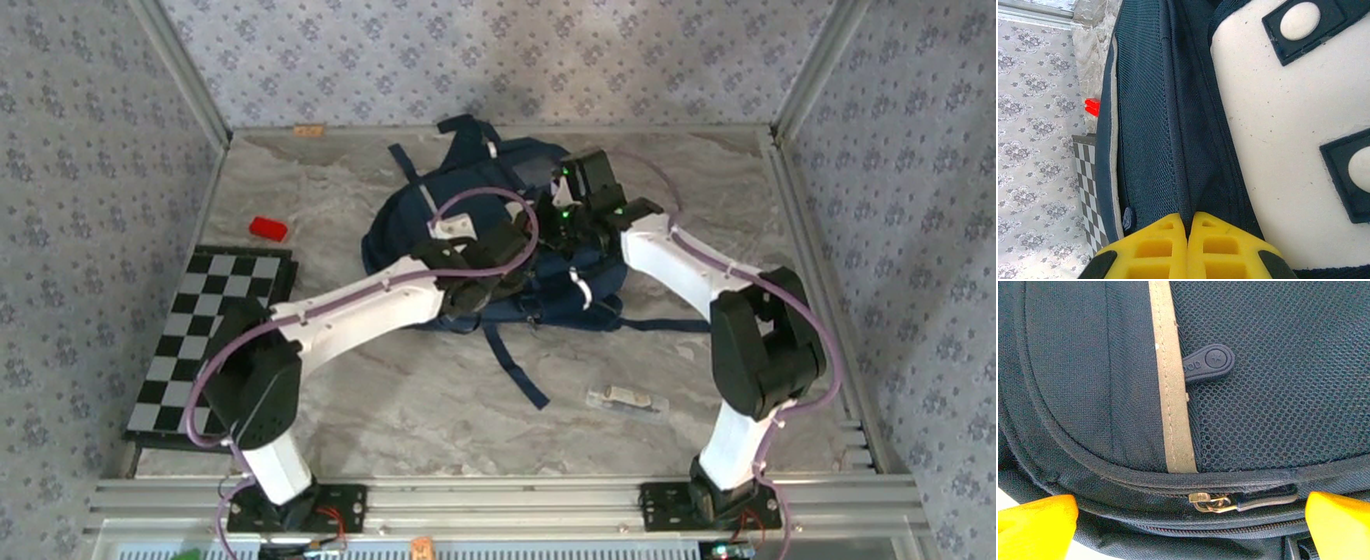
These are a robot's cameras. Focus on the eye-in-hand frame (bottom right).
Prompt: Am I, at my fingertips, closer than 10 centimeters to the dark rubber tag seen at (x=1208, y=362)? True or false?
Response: True.

